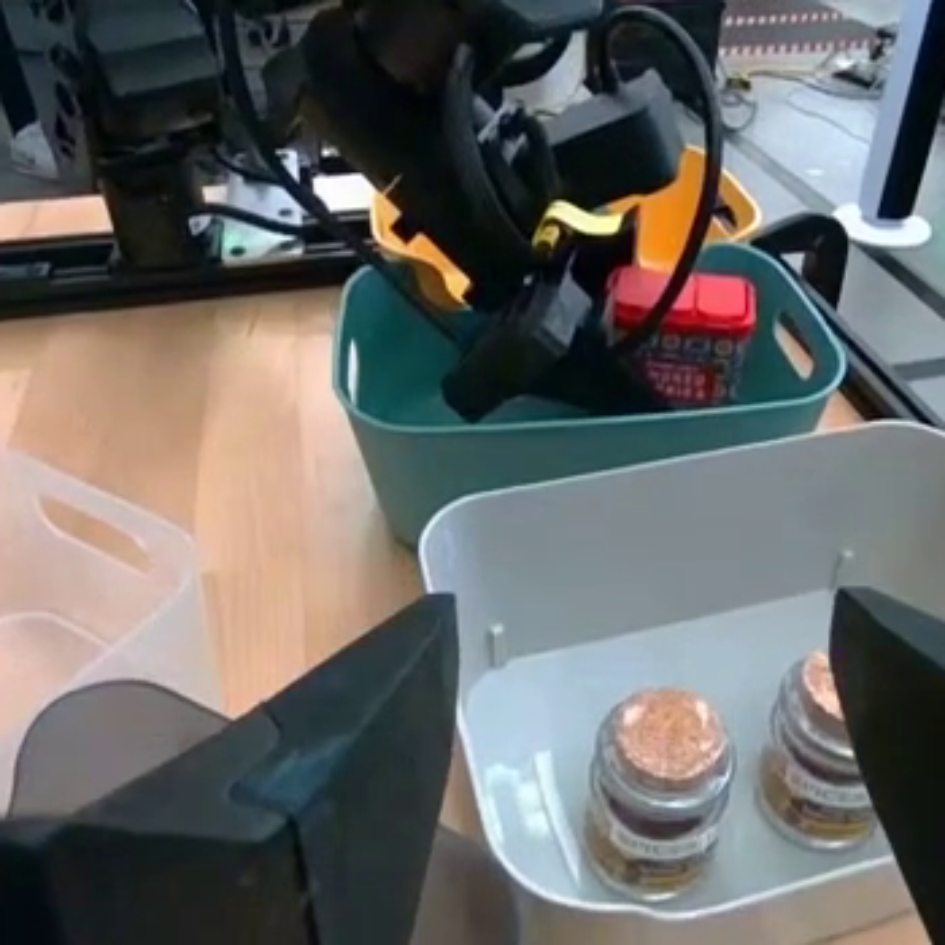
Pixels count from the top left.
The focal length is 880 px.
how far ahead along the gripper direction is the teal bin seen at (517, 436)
21 cm
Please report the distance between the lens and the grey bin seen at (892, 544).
34 cm
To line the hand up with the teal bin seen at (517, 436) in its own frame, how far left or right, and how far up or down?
left 3 cm, down 4 cm
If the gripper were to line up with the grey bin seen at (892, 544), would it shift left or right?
right
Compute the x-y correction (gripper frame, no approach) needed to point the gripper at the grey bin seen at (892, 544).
right 12 cm, down 8 cm
